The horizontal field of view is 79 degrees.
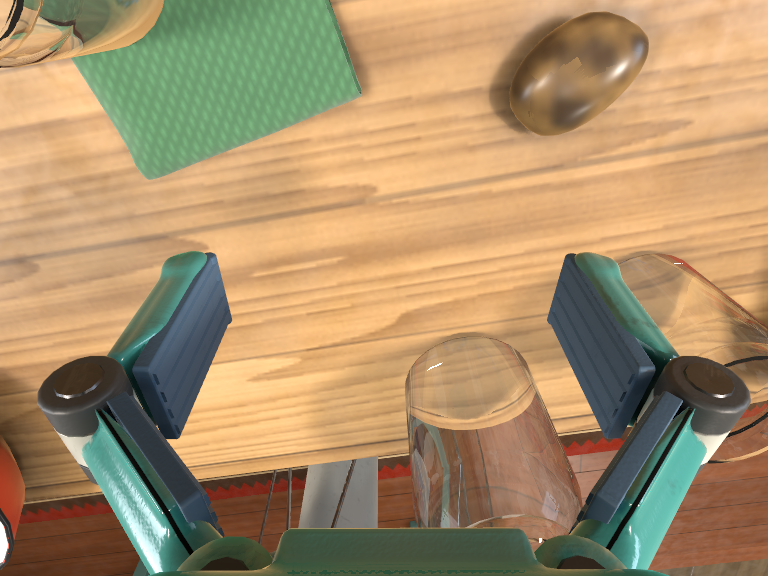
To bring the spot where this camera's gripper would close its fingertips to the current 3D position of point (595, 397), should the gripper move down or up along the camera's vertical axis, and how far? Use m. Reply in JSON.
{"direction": "down", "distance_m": 0.027}

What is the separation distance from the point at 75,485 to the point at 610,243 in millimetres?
529

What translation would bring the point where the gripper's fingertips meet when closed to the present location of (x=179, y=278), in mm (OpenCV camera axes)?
(-53, -2, -20)

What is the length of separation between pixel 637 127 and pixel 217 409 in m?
0.385

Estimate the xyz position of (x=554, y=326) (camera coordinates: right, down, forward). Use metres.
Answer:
(0.050, 0.011, 0.136)

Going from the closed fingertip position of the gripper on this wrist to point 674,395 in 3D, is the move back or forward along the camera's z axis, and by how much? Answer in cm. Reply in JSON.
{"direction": "back", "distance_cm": 4.6}

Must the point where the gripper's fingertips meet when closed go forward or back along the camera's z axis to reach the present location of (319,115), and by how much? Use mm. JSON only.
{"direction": "forward", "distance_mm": 148}

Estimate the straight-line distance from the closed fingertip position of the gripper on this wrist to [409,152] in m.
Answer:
0.182

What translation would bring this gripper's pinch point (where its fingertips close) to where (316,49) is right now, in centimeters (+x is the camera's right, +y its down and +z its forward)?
(-4.0, -13.3, 12.4)

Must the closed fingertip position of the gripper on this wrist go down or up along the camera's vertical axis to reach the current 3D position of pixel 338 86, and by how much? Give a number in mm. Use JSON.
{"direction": "up", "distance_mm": 115}

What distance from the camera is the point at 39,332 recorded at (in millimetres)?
363

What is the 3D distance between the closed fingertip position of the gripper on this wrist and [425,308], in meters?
0.221

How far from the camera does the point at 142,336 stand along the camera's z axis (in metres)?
0.100

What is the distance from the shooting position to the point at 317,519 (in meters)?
0.884

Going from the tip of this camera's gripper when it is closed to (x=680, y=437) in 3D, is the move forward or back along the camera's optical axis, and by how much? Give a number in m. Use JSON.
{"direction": "back", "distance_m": 0.053}

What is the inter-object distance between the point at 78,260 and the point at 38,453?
0.736ft

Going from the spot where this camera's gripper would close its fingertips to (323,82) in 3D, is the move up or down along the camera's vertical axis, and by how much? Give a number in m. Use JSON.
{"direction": "up", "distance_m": 0.117}

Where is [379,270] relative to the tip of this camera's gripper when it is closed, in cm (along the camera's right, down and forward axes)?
(-0.5, -1.2, 20.2)

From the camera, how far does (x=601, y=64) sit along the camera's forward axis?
23.7 centimetres

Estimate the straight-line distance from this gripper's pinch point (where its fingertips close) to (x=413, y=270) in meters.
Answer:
0.204
